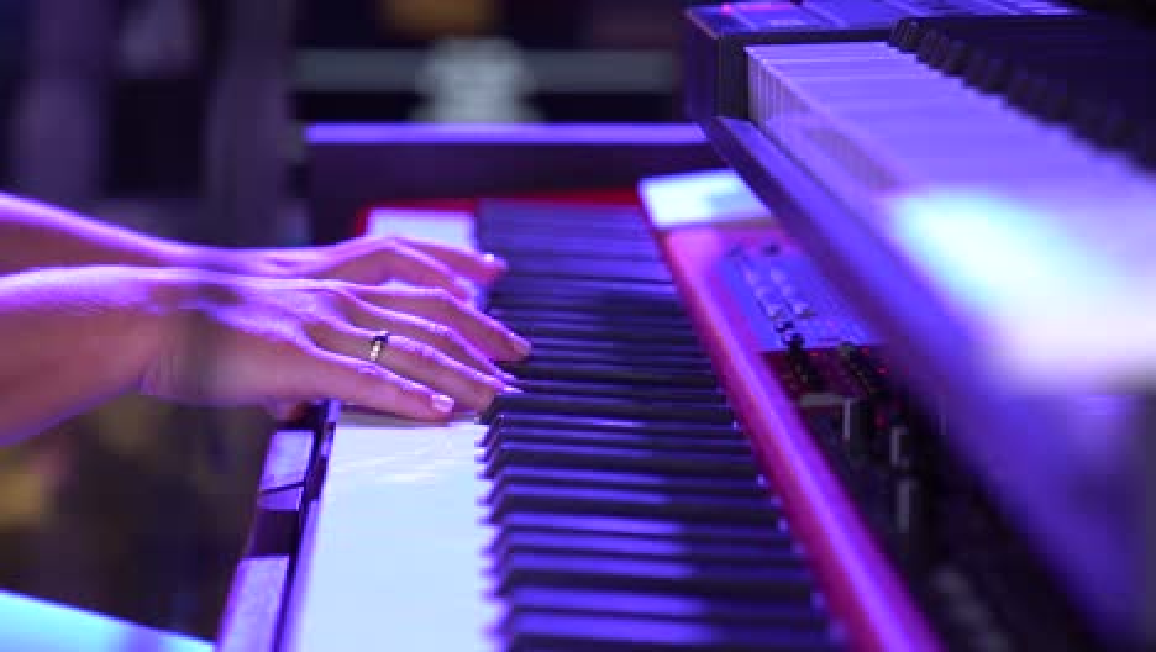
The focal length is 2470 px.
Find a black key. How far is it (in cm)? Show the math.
Position in the image: (670, 606)
Edge pixels: (507, 596), (828, 618)
Apparent size = sqrt((828 - 507)^2 + (618 - 596)^2) = 322 px
True size ≈ 9.2 cm
Distance from the camera = focal length * true size / apparent size = 2470 * 9.2 / 322 = 70.6 cm
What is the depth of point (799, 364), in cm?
84.7
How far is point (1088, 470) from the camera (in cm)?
56.2
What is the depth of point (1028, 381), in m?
0.57
